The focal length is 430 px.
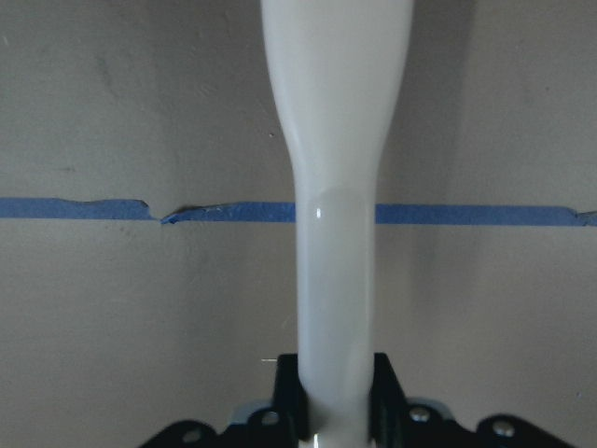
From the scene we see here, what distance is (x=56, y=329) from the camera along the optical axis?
8.74 inches

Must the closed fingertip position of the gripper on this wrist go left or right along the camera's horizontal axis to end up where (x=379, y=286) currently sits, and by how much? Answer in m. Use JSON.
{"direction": "right", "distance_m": 0.026}

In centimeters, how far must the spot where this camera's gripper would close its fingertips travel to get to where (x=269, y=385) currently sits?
9.4

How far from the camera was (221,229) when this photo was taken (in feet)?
0.643

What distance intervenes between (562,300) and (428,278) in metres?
0.072

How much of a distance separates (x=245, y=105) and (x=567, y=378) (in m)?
0.231

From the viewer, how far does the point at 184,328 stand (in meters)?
0.222

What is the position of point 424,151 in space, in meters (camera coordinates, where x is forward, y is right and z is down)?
(0.180, 0.050, -0.029)

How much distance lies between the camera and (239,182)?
0.186m

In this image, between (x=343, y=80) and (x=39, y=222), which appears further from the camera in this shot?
(x=39, y=222)

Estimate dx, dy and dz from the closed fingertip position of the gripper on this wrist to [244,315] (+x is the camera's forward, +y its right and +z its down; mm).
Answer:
(59, -41, -12)

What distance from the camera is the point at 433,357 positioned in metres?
0.234

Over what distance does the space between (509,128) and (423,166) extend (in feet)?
0.122

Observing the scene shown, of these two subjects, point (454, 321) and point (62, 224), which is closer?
point (62, 224)

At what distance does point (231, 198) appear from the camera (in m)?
0.189

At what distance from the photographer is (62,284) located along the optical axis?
0.209 meters

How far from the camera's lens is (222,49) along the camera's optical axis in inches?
6.32

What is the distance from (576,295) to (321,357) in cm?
15.8

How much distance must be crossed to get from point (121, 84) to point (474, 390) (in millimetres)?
239

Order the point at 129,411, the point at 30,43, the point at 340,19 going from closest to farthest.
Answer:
1. the point at 340,19
2. the point at 30,43
3. the point at 129,411

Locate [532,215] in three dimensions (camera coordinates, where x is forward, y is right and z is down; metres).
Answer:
(0.195, 0.103, -0.003)

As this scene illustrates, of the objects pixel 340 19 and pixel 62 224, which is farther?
pixel 62 224

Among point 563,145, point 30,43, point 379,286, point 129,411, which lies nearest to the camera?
point 30,43

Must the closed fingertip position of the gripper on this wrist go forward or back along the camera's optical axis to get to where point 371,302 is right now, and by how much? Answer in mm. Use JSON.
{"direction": "back", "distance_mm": 27}

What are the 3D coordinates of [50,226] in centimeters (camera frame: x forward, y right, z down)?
(19.4, -11.4, 0.2)

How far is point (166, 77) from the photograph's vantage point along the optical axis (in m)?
0.165

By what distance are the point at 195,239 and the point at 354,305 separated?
9.7cm
